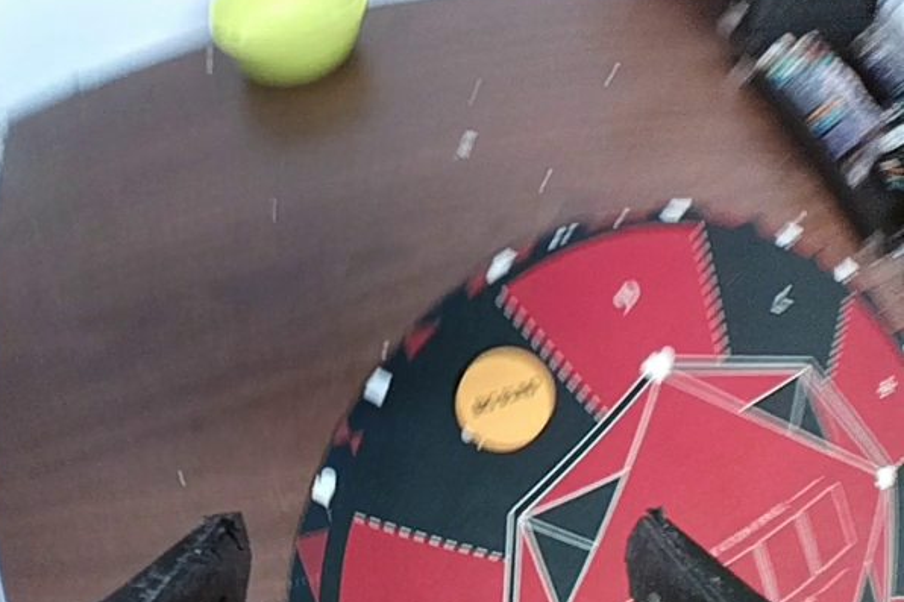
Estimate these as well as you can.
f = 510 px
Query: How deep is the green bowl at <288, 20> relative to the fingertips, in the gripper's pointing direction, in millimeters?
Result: roughly 328 mm
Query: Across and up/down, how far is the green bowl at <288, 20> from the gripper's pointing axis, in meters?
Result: left by 0.116 m; up by 0.126 m
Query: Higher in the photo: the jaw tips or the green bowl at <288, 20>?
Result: the green bowl at <288, 20>
